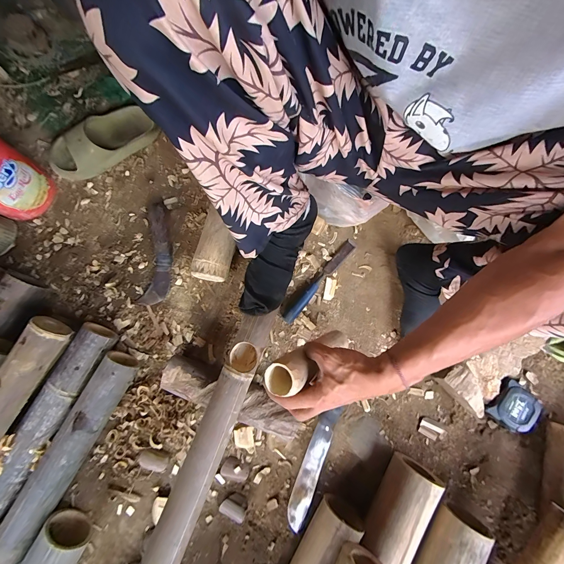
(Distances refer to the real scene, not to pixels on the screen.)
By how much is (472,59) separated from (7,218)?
814mm

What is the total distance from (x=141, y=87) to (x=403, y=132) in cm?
29.8

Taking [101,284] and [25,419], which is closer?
[25,419]

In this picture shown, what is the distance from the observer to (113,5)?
0.503 ft

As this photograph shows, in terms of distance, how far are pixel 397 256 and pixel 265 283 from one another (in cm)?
29.9

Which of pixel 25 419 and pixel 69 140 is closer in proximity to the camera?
pixel 25 419

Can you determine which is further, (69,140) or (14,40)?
(14,40)

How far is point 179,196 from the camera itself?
2.101 ft

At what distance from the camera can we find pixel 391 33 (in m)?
0.224

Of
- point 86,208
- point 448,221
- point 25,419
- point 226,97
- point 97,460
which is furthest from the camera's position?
point 86,208

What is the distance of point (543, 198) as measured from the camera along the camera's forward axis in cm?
30.0

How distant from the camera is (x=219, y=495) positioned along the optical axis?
0.548 metres

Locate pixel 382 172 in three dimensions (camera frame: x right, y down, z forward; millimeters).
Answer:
(148, -161, 415)

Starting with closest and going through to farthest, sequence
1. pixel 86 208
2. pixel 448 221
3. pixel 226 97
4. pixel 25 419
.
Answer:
pixel 226 97
pixel 448 221
pixel 25 419
pixel 86 208

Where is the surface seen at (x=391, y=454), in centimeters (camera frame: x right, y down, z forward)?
(21.1, 33.2, 54.4)

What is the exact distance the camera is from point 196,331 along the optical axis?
0.594 metres

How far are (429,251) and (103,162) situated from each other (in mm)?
712

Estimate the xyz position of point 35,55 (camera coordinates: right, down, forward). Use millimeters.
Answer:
(-600, -550, 687)

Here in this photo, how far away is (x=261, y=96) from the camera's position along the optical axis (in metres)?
0.215

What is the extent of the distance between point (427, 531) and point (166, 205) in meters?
0.790

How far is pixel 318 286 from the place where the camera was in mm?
605

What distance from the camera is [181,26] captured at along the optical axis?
162 millimetres

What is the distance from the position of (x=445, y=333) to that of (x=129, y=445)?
0.603m
